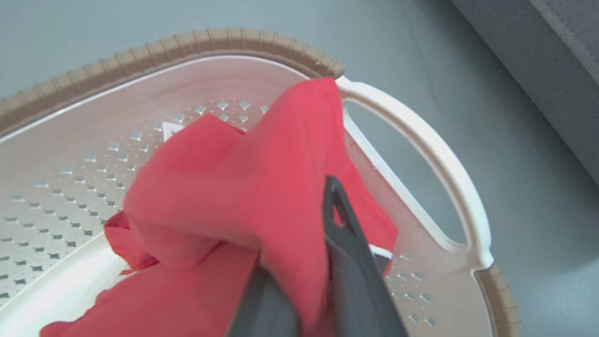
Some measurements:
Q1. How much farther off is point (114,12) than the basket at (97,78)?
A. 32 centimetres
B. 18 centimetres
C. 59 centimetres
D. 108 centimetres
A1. B

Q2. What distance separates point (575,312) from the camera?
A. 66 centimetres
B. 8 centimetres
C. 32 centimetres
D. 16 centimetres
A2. C

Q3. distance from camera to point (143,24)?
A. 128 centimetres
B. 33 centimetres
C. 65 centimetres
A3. B

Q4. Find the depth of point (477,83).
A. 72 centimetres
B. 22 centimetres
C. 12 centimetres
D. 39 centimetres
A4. D

